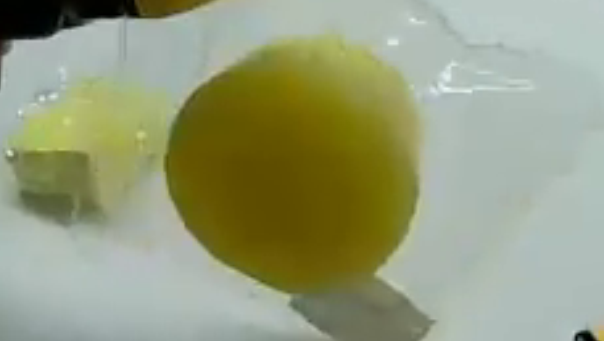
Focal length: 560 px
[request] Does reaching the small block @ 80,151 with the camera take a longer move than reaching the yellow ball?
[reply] yes
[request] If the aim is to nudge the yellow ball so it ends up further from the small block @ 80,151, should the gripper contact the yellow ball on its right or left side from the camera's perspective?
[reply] left
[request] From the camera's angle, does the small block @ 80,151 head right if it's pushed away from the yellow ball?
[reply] no
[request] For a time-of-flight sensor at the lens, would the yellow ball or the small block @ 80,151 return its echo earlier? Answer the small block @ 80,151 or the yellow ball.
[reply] the yellow ball
